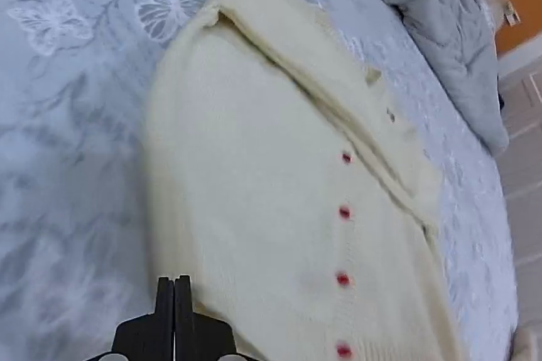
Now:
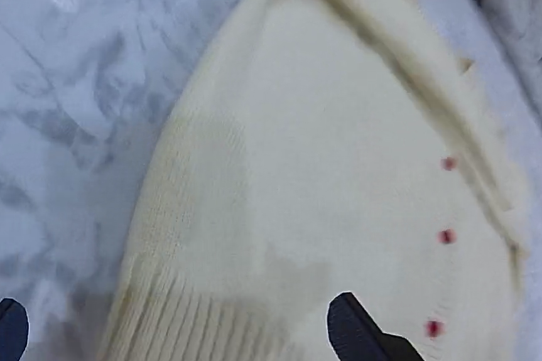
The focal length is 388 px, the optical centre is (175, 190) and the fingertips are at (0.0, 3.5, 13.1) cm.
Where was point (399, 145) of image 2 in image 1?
[298, 146]
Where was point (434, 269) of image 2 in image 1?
[336, 238]
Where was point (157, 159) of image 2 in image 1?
[114, 162]
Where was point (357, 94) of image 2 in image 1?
[260, 108]
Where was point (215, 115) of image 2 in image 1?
[152, 132]
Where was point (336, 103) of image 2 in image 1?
[242, 116]
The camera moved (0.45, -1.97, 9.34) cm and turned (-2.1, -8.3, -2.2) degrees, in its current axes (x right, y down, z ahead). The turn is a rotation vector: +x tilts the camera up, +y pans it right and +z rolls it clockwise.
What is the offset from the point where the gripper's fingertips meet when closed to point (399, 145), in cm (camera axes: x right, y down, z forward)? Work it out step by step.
Same point in image 1: (298, 146)
Lens distortion: too large to triangulate
Estimated depth ≈ 27.4 cm
Right of the camera ≈ 18.2 cm
Down from the camera ≈ -3.6 cm
From the fingertips = (right, down, depth) − fingertips = (18.2, -3.6, 27.4) − (0.0, 3.5, 13.1) = (18.2, -7.1, 14.3) cm
Between the fingers? no
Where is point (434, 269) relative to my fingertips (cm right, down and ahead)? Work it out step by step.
Same point in image 1: (336, 238)
Lens distortion: too large to triangulate
Estimated depth ≈ 25.7 cm
Right of the camera ≈ 20.9 cm
Down from the camera ≈ 6.3 cm
From the fingertips = (right, down, depth) − fingertips = (20.9, 6.3, 25.7) − (0.0, 3.5, 13.1) = (20.9, 2.8, 12.6) cm
Between the fingers? no
